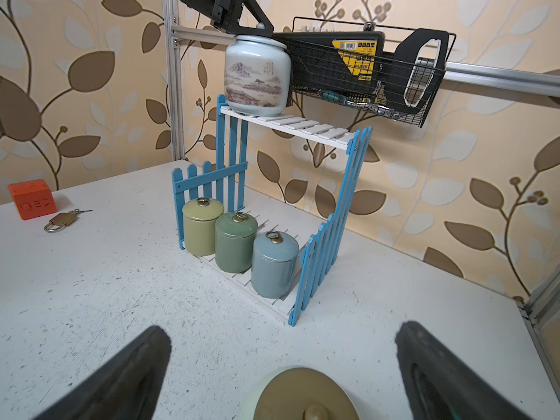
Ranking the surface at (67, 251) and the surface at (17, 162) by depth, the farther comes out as the surface at (17, 162).
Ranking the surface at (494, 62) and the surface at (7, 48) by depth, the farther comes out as the surface at (7, 48).
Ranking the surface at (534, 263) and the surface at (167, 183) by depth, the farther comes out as the surface at (167, 183).
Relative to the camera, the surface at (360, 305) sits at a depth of 46.5 cm.
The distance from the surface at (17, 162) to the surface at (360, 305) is 90.2 cm.
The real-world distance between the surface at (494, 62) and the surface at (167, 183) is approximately 87.6 cm.
